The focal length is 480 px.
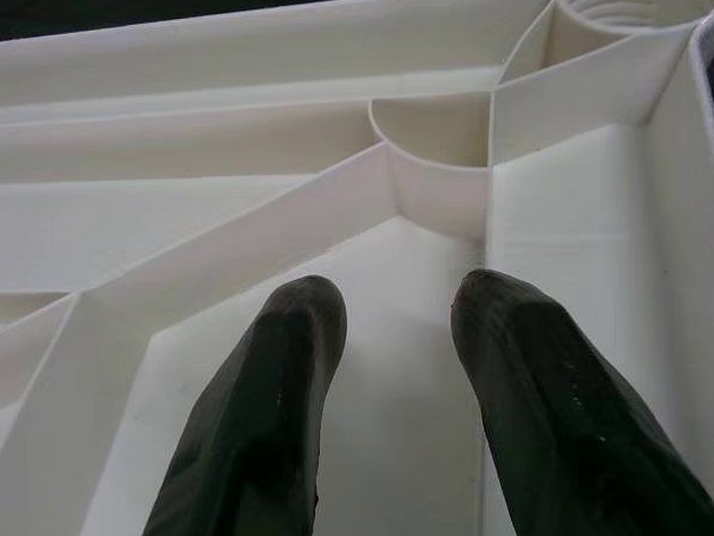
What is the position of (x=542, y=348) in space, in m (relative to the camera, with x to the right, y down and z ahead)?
(0.025, 0.011, 0.066)

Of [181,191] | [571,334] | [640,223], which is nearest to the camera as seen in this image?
[571,334]

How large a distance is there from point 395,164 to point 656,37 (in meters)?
0.075

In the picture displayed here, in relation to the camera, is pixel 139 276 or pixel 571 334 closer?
pixel 571 334

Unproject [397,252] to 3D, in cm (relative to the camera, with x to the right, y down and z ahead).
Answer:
(1.2, -0.5, 14.9)

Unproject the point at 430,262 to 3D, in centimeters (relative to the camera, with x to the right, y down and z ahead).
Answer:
(2.2, -0.2, 14.2)

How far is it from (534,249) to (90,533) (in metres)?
0.140

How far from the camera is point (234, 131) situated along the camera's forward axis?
170 millimetres

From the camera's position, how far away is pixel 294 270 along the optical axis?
15.5 cm

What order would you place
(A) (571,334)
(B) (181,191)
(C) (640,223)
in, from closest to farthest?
1. (A) (571,334)
2. (C) (640,223)
3. (B) (181,191)

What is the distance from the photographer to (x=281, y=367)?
0.066 meters

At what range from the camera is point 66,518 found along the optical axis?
125 mm

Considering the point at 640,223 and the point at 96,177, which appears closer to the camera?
the point at 640,223

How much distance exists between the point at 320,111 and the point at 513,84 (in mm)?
61

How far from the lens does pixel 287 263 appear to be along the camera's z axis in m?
0.155

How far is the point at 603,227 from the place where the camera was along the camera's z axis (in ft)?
0.425

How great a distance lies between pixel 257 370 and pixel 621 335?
88 mm

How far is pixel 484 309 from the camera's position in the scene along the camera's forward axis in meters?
0.083

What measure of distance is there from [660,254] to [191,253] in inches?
5.11

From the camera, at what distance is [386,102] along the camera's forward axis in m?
0.151

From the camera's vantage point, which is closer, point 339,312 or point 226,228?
point 339,312

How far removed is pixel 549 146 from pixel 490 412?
0.329 feet

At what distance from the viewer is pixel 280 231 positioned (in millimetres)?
151
